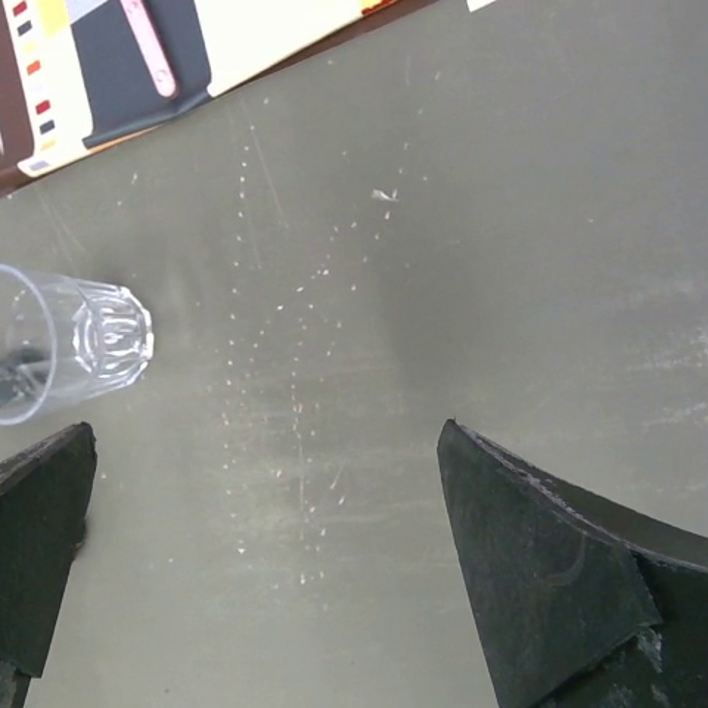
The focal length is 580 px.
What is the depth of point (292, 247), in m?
0.320
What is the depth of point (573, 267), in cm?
26.2
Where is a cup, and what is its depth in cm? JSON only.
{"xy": [37, 342], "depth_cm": 35.8}
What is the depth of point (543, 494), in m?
0.098
